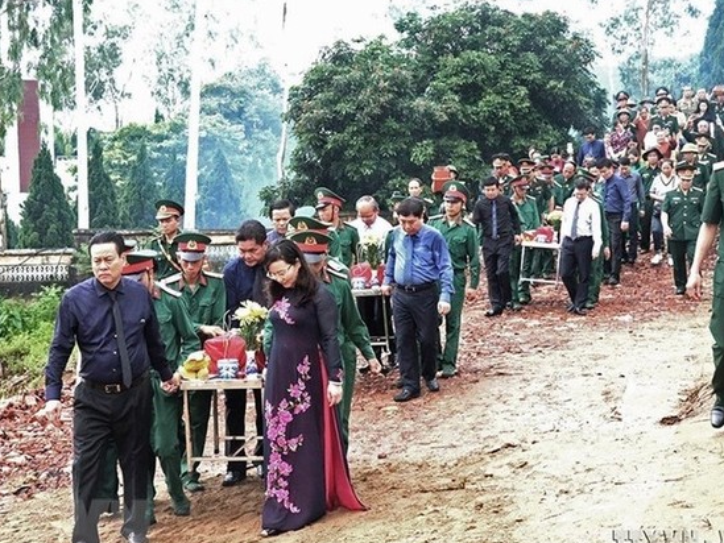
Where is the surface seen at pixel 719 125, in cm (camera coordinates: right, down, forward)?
(632, -258, 1776)

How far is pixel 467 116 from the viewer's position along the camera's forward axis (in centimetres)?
2107

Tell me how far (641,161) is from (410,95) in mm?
5652

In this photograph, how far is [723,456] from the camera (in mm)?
5695

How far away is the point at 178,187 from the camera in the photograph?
41331 millimetres

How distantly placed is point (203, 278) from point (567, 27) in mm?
18180

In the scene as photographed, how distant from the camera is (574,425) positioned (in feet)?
24.9

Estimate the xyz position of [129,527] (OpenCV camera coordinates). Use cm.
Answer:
(-142, 157, 612)

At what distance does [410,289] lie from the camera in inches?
347

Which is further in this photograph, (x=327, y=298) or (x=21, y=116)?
(x=21, y=116)

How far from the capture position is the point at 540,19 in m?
22.8

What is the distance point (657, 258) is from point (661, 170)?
1.70 meters

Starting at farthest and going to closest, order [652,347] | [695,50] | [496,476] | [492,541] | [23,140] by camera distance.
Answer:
[695,50] > [23,140] > [652,347] > [496,476] > [492,541]

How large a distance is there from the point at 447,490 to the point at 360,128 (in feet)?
49.0

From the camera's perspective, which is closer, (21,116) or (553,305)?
(553,305)

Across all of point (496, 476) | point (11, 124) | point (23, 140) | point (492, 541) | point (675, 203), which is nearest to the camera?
point (492, 541)

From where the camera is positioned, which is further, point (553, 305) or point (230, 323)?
point (553, 305)

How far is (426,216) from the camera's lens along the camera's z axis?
35.1 feet

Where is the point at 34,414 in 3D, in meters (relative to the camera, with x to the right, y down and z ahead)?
(-3.96, 1.73, 12.11)

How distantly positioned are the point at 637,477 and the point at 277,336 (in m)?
2.25

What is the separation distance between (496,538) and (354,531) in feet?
2.90

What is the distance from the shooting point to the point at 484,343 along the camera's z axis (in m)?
11.6

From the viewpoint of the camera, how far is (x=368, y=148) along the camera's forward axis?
20665 millimetres
